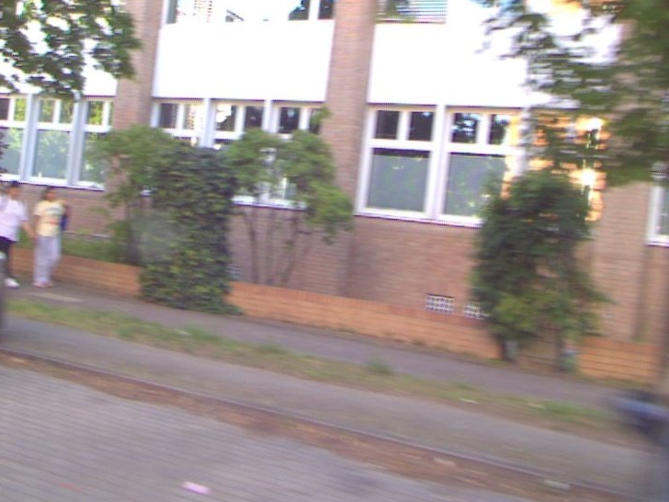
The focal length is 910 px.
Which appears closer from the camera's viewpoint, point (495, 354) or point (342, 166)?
point (495, 354)

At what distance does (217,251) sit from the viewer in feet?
45.0

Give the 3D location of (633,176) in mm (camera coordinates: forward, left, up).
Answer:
(7957, -2527, 607)

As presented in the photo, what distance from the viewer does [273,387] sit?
25.2 ft

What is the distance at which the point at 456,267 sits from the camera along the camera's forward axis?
17241 mm

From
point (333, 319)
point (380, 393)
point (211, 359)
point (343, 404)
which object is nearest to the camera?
point (343, 404)

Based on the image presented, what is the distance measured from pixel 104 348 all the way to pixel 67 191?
46.0 ft

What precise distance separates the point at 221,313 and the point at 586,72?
749 centimetres

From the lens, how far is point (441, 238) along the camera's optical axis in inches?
686

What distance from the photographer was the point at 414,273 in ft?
57.7

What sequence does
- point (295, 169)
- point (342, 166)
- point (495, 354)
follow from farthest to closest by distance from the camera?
point (342, 166), point (295, 169), point (495, 354)

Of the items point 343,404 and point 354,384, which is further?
point 354,384

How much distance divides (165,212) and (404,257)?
5.73m

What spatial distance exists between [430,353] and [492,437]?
16.8ft

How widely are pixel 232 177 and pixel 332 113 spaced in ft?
16.0

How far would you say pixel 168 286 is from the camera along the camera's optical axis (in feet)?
43.9

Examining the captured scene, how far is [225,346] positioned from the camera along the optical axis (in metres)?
9.81

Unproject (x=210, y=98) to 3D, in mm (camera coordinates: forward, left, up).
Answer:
(19965, 2759, 3254)

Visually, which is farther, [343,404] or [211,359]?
[211,359]

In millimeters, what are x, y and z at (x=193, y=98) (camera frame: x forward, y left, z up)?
(20213, 3198, 3293)

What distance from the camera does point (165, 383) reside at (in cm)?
720

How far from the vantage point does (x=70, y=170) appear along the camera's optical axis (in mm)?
21800

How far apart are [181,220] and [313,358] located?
4483 millimetres
